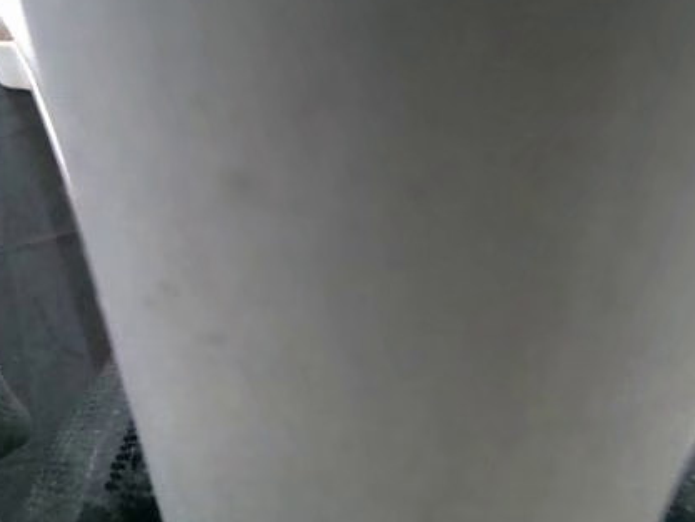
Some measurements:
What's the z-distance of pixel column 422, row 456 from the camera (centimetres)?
approx. 5.4 centimetres
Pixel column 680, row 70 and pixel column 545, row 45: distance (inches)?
approx. 0.3 inches
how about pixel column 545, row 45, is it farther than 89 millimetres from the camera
no
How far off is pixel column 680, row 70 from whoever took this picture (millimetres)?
approx. 41 millimetres
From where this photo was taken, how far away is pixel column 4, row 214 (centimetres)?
approx. 55.3 centimetres
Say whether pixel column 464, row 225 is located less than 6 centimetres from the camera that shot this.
yes
